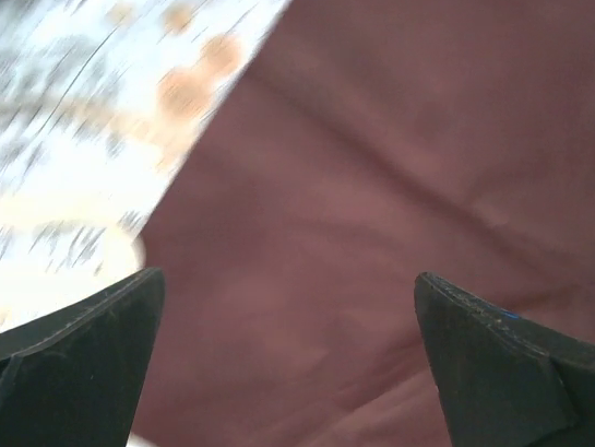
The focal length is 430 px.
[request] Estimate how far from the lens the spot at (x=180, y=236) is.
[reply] 0.305 meters.
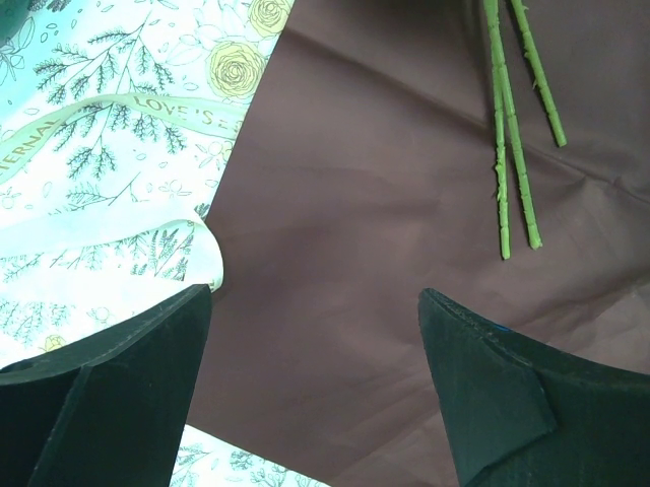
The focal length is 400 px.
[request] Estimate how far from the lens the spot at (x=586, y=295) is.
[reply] 0.276 meters.
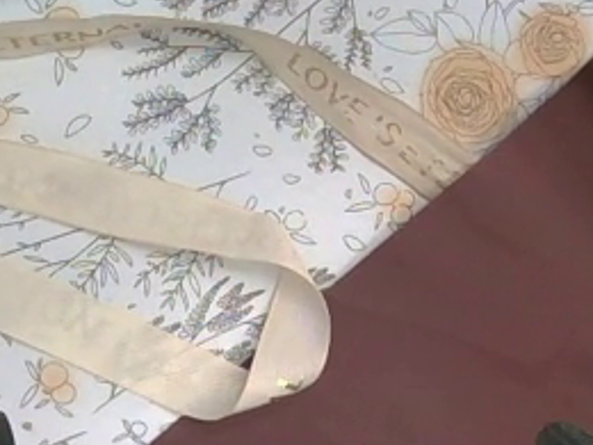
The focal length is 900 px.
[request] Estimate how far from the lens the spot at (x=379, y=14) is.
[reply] 0.358 meters.
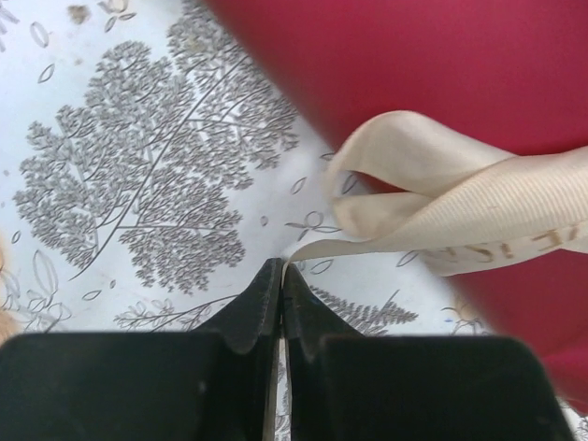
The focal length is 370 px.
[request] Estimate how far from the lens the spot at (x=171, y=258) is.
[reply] 0.149 meters.
